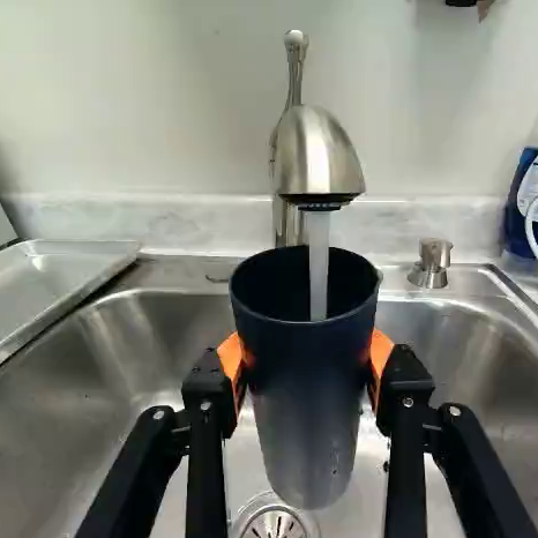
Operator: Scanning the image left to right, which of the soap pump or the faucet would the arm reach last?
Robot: the soap pump
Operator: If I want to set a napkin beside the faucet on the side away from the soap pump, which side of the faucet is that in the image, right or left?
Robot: left
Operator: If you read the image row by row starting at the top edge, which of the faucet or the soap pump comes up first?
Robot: the faucet
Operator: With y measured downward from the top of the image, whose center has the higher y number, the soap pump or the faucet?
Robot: the soap pump
